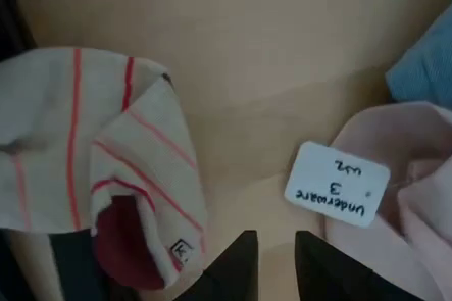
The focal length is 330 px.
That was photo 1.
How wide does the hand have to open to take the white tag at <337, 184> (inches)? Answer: 2.0 in
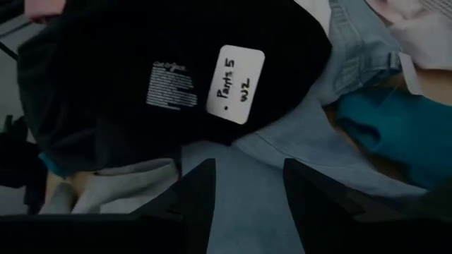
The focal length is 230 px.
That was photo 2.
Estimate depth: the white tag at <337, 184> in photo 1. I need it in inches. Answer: 7.0 in
